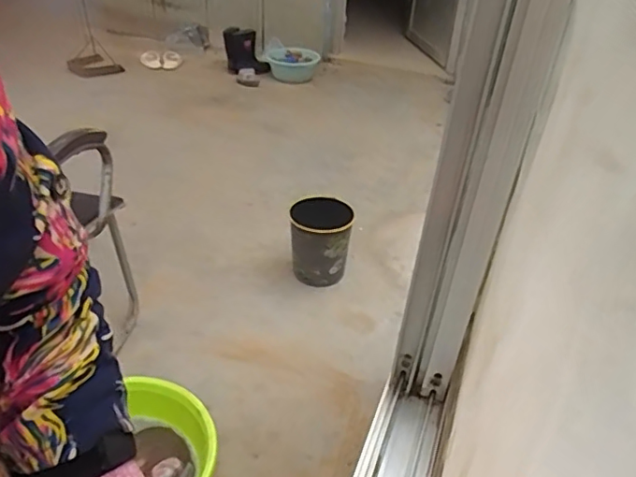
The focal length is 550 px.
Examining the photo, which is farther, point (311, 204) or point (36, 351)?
point (311, 204)

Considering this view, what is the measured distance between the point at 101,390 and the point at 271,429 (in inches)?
45.28

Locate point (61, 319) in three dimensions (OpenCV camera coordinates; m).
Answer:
(-0.167, 0.052, 0.358)

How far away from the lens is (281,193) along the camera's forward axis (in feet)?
8.001

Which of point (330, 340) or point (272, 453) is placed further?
point (330, 340)

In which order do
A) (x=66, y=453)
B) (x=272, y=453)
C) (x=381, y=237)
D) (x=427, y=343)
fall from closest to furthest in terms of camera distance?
1. (x=66, y=453)
2. (x=427, y=343)
3. (x=272, y=453)
4. (x=381, y=237)

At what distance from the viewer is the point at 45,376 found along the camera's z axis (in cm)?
36.0

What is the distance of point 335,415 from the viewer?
4.936ft

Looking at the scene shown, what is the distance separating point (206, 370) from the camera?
1.607 meters

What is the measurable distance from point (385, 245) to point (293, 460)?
952 millimetres

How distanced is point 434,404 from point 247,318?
126.2 cm

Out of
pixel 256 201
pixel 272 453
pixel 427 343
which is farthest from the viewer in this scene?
pixel 256 201

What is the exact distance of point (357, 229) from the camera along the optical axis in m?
2.167

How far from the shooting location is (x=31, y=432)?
1.166ft

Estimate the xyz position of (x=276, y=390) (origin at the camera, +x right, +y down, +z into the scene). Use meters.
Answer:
(-0.118, 0.431, 1.564)

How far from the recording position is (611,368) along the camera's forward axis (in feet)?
5.345

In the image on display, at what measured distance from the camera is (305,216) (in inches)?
70.90

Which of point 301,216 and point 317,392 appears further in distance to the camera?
point 301,216

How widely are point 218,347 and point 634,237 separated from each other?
121.2 cm

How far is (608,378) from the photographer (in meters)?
1.624

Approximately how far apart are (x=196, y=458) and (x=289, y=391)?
396mm

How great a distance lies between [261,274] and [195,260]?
11.46 inches

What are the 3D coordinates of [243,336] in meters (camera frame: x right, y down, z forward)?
(-0.234, 0.308, 1.739)
